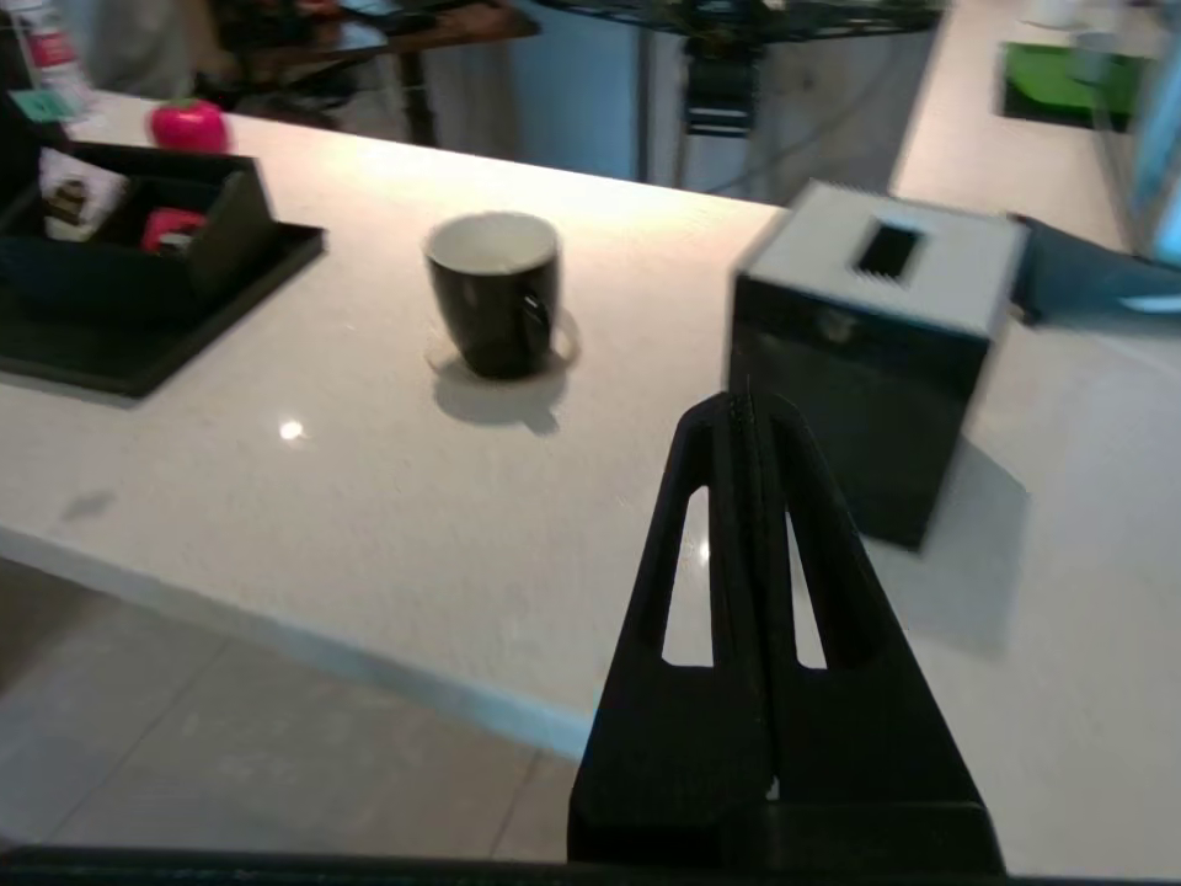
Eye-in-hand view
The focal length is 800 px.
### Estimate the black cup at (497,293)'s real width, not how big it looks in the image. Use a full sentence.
The black cup at (497,293) is approximately 8.4 cm in width.

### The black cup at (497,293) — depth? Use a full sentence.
The depth of the black cup at (497,293) is 50.9 cm.

